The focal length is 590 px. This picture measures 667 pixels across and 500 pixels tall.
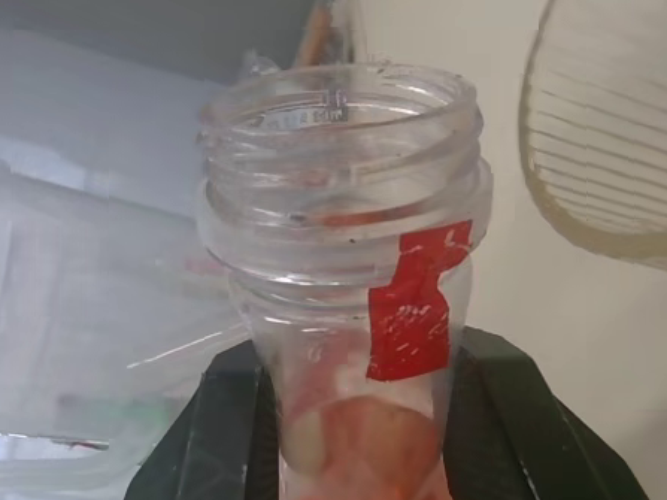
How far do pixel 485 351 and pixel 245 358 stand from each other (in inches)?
1.27

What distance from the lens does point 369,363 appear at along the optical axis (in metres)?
0.073

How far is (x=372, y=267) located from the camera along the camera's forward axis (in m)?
0.069

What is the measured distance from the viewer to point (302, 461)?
8.6 centimetres

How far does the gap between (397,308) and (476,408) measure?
0.018 m

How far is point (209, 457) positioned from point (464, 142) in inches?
1.84

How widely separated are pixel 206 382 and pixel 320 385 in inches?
0.58

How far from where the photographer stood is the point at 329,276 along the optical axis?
0.232ft

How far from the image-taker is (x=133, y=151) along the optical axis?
0.818 meters

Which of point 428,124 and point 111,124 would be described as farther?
point 111,124

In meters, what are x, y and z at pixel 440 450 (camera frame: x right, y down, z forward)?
(0.016, 0.029, 0.085)

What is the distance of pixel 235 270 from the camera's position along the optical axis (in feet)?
0.245

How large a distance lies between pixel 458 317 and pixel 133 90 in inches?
32.87

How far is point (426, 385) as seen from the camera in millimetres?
76

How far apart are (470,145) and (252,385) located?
4.0 centimetres

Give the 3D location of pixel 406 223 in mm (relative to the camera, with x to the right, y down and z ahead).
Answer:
(8, -3, 69)

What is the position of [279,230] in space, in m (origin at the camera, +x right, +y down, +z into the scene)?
(-0.006, -0.002, 0.071)

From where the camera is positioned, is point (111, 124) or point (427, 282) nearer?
point (427, 282)

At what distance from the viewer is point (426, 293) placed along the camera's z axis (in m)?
0.070

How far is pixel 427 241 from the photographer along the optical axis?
69 mm
